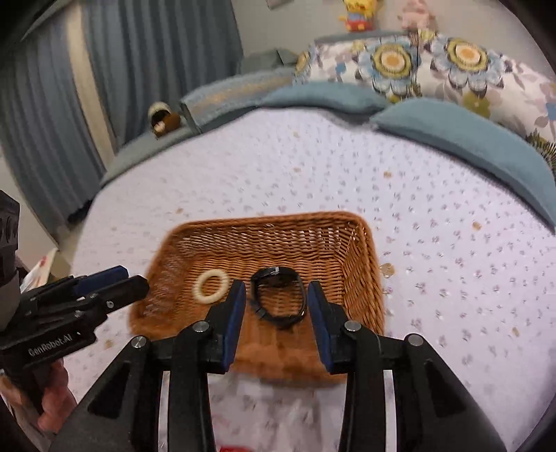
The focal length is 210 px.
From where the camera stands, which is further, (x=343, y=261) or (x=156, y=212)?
(x=156, y=212)

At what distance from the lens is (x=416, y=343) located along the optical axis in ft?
0.199

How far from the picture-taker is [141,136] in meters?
1.547

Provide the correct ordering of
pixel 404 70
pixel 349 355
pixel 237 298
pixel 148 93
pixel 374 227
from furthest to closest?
pixel 148 93
pixel 404 70
pixel 374 227
pixel 237 298
pixel 349 355

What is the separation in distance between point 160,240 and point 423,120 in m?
0.716

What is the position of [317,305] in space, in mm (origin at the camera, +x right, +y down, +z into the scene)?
(19, 36, 98)

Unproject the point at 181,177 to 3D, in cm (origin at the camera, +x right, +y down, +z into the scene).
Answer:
(-29.2, -16.4, 59.0)

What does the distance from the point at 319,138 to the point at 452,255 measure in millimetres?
485

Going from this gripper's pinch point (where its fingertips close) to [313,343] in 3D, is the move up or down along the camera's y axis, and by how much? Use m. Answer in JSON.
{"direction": "down", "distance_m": 0.081}

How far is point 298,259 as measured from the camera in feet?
0.937

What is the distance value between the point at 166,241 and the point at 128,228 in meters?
0.259

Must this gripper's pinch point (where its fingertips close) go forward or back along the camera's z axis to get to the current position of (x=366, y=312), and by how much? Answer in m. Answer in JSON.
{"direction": "forward", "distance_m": 0.042}

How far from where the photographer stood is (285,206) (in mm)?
391

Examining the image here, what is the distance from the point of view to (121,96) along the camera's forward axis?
131.9 cm

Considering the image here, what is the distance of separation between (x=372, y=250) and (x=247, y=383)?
197 mm

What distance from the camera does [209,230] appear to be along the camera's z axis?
304 mm

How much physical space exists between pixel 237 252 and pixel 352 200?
0.765 ft

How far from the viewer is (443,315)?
184 mm

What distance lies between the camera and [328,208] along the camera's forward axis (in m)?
0.366

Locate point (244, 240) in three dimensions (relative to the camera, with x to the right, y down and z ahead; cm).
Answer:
(-4.6, 1.3, 29.9)

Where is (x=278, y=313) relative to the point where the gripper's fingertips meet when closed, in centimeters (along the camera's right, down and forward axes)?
(0.0, 5.6, 10.0)

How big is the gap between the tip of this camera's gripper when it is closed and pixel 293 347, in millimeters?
114

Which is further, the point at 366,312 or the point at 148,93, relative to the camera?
the point at 148,93

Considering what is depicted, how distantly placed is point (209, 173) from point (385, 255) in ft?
1.599

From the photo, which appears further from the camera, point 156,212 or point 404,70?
point 404,70

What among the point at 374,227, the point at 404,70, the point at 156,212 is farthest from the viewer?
the point at 404,70

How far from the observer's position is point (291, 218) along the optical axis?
270 mm
